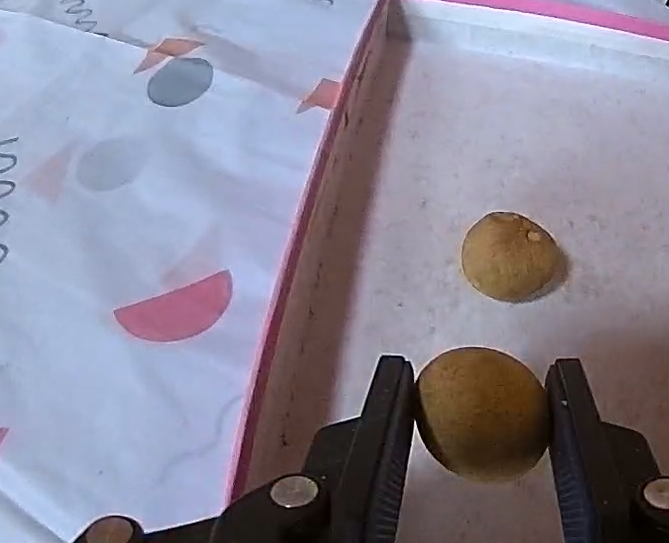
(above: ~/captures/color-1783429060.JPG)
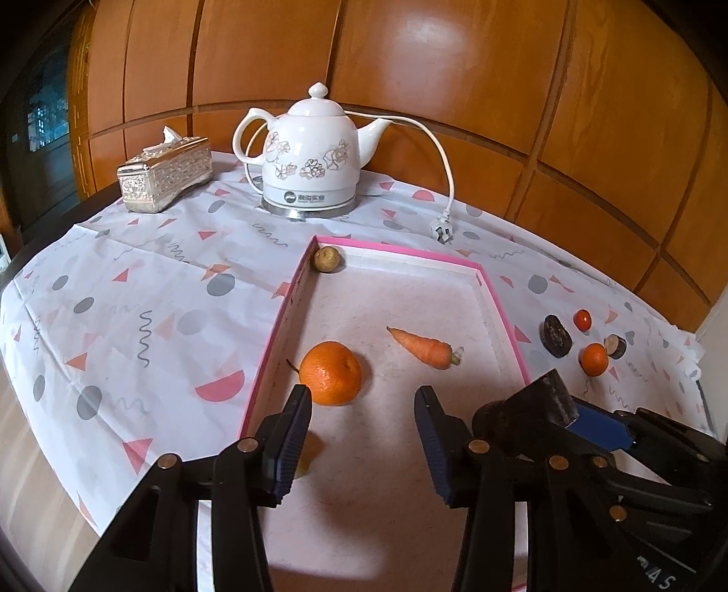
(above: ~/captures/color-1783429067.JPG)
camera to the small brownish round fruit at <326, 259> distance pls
26.9 centimeters
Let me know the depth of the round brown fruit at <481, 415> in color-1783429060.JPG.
10.7 centimeters
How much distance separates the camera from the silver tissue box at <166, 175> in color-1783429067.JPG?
34.6 centimeters
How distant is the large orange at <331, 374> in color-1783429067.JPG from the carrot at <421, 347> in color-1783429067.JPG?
8.2 centimeters
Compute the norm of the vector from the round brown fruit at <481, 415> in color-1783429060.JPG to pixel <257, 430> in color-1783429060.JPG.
5.4 centimeters
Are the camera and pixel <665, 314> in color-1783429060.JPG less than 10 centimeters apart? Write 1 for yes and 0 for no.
0
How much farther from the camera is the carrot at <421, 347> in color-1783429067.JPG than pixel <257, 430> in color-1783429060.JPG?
7.5 centimeters
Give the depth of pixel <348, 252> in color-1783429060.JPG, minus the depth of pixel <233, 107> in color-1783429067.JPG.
-24.7 centimeters
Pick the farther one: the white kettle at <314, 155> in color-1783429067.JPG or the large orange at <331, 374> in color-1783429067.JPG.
the white kettle
